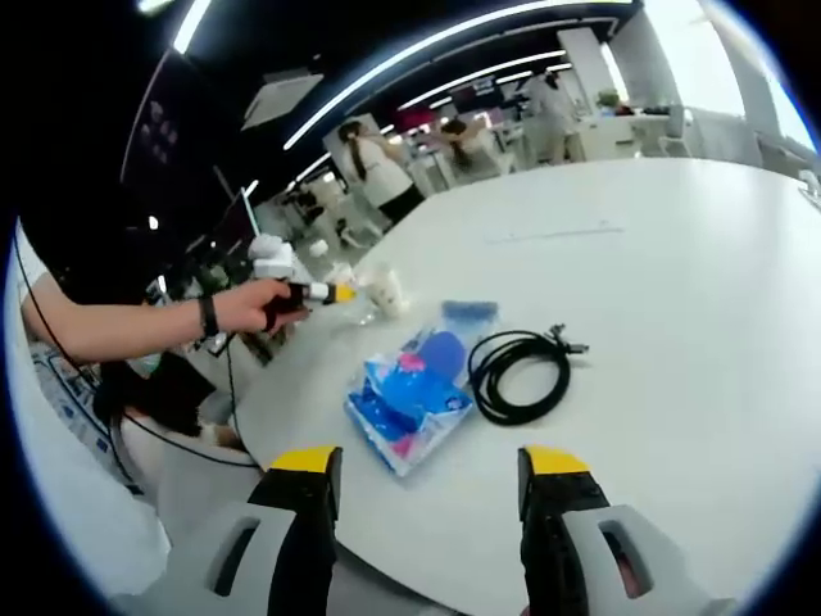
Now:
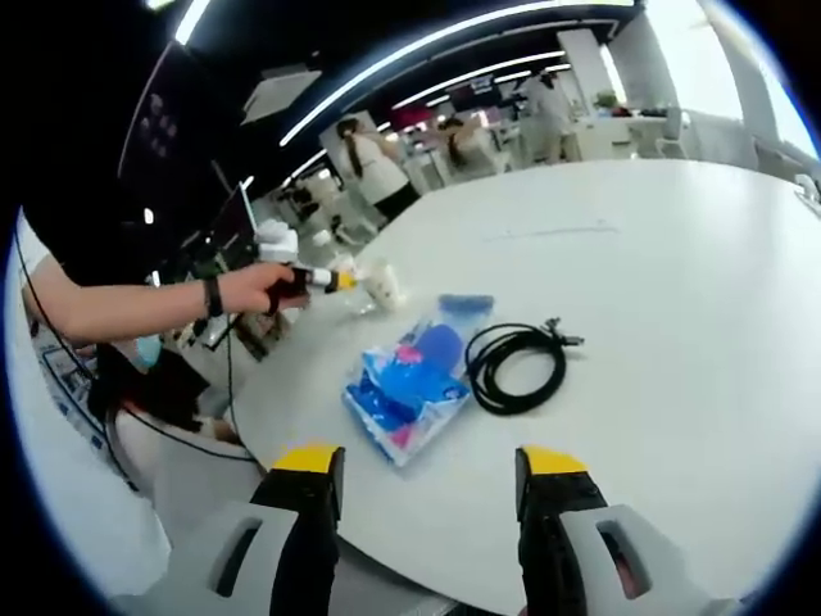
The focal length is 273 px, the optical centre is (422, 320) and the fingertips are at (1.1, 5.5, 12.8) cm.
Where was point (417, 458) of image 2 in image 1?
[418, 469]
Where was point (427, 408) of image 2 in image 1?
[428, 419]
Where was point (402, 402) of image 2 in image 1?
[403, 412]
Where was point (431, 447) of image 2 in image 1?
[432, 457]
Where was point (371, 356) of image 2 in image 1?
[373, 364]
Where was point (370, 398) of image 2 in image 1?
[371, 407]
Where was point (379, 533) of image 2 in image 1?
[380, 540]
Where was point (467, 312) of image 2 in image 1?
[470, 318]
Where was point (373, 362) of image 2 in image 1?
[375, 371]
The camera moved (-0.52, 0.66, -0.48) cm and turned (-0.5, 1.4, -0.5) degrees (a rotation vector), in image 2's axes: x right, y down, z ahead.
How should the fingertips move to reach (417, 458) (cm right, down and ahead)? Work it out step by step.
Match in image 1: (418, 469)
Lens distortion: too large to triangulate
Depth: about 25.1 cm
Right of the camera: about -0.5 cm
Down from the camera: about 14.1 cm
From the fingertips = (right, down, depth) - fingertips = (-0.5, 14.1, 25.1) - (1.1, 5.5, 12.8) = (-1.6, 8.6, 12.3) cm
Is that point where the fingertips would close? no
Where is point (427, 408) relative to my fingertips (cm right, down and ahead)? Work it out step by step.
Match in image 1: (428, 419)
Lens distortion: small
Without the rotation = (428, 419) rotated by (0.5, -1.4, 0.5) degrees = (420, 416)
Shift in y = 416 - 408 = 8 px, too small to triangulate
Depth: about 23.0 cm
Right of the camera: about 0.5 cm
Down from the camera: about 7.8 cm
From the fingertips = (right, down, depth) - fingertips = (0.5, 7.8, 23.0) - (1.1, 5.5, 12.8) = (-0.6, 2.3, 10.2) cm
Is that point where the fingertips would close? no
